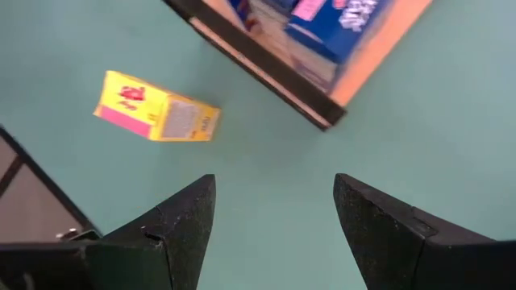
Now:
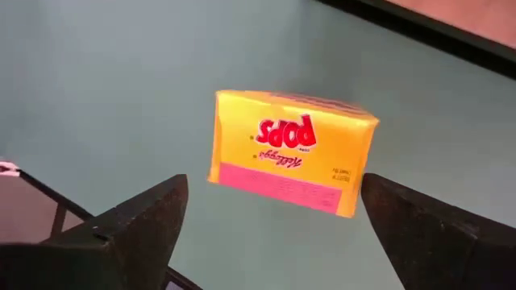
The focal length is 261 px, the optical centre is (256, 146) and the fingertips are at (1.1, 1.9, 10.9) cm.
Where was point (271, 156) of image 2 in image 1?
[124, 104]
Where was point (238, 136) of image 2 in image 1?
[111, 93]
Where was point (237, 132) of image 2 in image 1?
[110, 91]
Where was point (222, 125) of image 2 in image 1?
[105, 87]
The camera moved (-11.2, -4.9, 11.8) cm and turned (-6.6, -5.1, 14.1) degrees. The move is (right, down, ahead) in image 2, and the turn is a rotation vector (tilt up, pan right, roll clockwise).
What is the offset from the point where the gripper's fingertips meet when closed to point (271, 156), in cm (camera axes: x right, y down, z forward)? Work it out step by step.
Match in image 1: (124, 104)
Lens distortion: small
Without the rotation = (124, 104) rotated by (6.6, 5.1, -14.1) degrees = (140, 105)
Parallax in x = 140 - 271 = -131 px
Pixels from centre = 140 - 256 = -116 px
Depth = (focal length × move right - pixels from centre × move ahead) / parallax = (261 × (-11.2) - (-116) × 11.8) / (-131) = (-2923.2 - (-1368.8)) / (-131) = -1554.4 / (-131) = 11.9 cm
Right of the camera = (x - centre x) × depth / focal length = (271 - 256) × 11.9 / 261 = 0.7 cm
Down from the camera = (y - centre y) × depth / focal length = (156 - 146) × 11.9 / 261 = 0.5 cm
From the fingertips = (right, down, depth) - fingertips = (0.7, 0.5, 11.9) - (1.1, 1.9, 10.9) = (-0.4, -1.4, 1.0) cm
Between the fingers? maybe
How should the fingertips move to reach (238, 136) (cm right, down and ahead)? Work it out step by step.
Match in image 1: (111, 93)
Lens distortion: small
Without the rotation = (111, 93) rotated by (6.6, 5.1, -14.1) degrees = (125, 98)
Parallax in x = 125 - 238 = -113 px
Pixels from centre = 125 - 256 = -131 px
Depth = (focal length × move right - pixels from centre × move ahead) / parallax = (261 × (-11.2) - (-131) × 11.8) / (-113) = (-2923.2 - (-1545.8)) / (-113) = -1377.4 / (-113) = 12.2 cm
Right of the camera = (x - centre x) × depth / focal length = (238 - 256) × 12.2 / 261 = -0.8 cm
Down from the camera = (y - centre y) × depth / focal length = (136 - 146) × 12.2 / 261 = -0.5 cm
From the fingertips = (right, down, depth) - fingertips = (-0.8, -0.5, 12.2) - (1.1, 1.9, 10.9) = (-1.9, -2.4, 1.3) cm
Between the fingers? no
